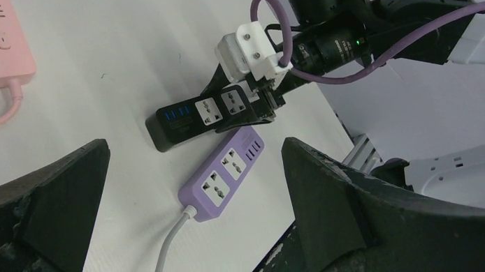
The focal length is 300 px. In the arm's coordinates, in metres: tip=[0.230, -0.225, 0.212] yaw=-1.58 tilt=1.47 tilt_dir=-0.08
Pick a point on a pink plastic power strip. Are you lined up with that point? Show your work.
Pink plastic power strip: at (5, 59)
Where the gripper would land if lowered vertically: (78, 219)
Offset right in the image ~ -0.104 m
Offset up in the image ~ 0.128 m
Image right, in the arm's axes = (cos(yaw), sin(yaw)) = (cos(-1.58), sin(-1.58)) = (-0.009, -1.000)
Image up, in the arm's axes = (-sin(yaw), cos(yaw)) = (1.000, -0.009)
Move = offset right * image right + offset up * image up = -0.104 * (-0.009, -1.000) + 0.128 * (1.000, -0.009) = (0.129, 0.103) m
New position = tip + move = (0.230, -0.225) + (0.129, 0.103) = (0.359, -0.122) m
Distance to move = sqrt(0.129**2 + 0.103**2) = 0.165 m
Lined up (within 0.02 m)? 0.165 >= 0.02, so no
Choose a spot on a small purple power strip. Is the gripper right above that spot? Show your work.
Small purple power strip: at (207, 191)
Where the gripper would land if lowered vertically: (78, 219)
Offset right in the image ~ 0.135 m
Offset up in the image ~ 0.042 m
Image right, in the arm's axes = (cos(yaw), sin(yaw)) = (cos(-1.58), sin(-1.58)) = (-0.009, -1.000)
Image up, in the arm's axes = (-sin(yaw), cos(yaw)) = (1.000, -0.009)
Move = offset right * image right + offset up * image up = 0.135 * (-0.009, -1.000) + 0.042 * (1.000, -0.009) = (0.041, -0.135) m
New position = tip + move = (0.230, -0.225) + (0.041, -0.135) = (0.271, -0.360) m
Distance to move = sqrt(0.041**2 + (-0.135)**2) = 0.141 m
Lined up (within 0.02 m)? 0.141 >= 0.02, so no
